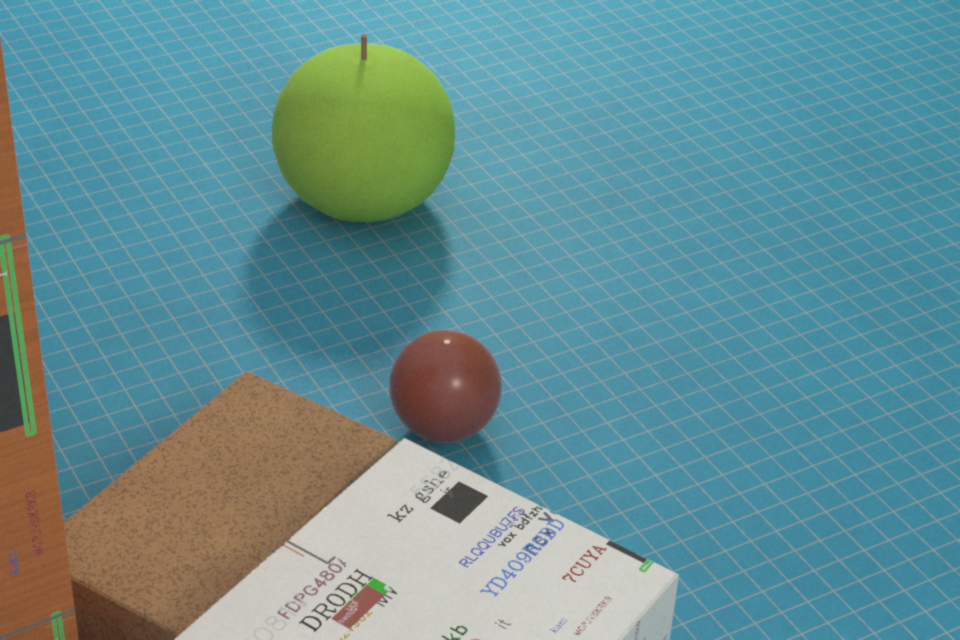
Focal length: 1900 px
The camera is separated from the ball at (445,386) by 64.9 cm.
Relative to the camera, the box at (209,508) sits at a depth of 59.5 cm.
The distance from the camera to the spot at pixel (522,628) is 52.3 cm.
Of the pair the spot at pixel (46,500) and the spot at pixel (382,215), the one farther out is the spot at pixel (382,215).
